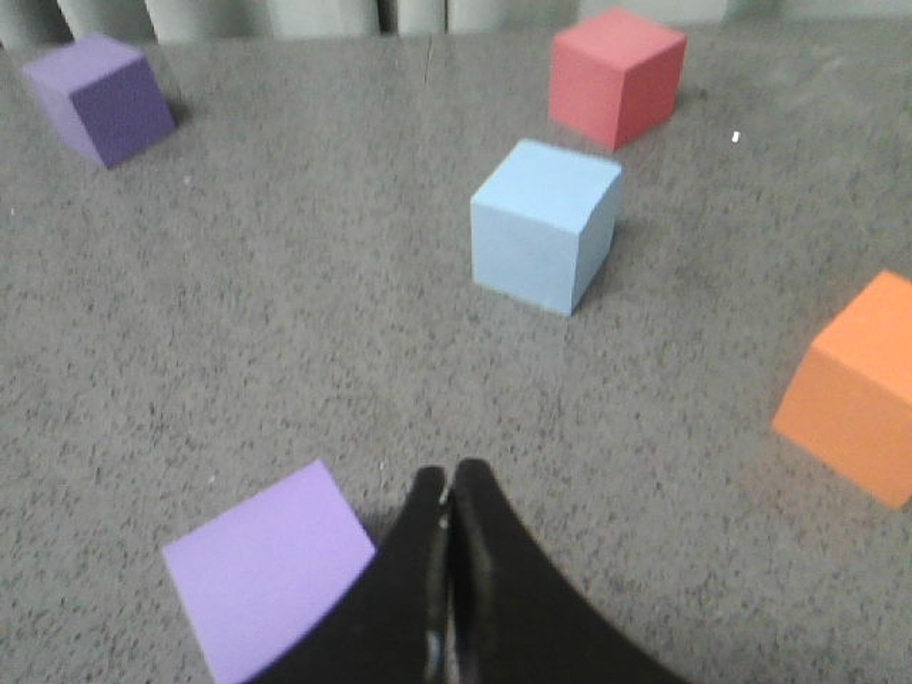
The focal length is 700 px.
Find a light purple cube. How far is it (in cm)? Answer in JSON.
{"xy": [270, 562], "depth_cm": 23.7}
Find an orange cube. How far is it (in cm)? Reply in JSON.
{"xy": [858, 388], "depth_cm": 27.6}
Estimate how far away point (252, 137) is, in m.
0.508
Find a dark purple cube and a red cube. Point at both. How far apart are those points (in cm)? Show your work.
Dark purple cube: pixel (101, 99), depth ≈ 46.5 cm
Red cube: pixel (619, 76), depth ≈ 43.6 cm
Gap across the image ≈ 33.3 cm
Depth gap = 46.5 - 43.6 = 2.9 cm
Total distance = √(gap across the image² + depth gap²) = √(33.3² + 2.9²) = 33.4 cm
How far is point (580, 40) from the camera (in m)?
0.457
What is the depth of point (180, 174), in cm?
48.4
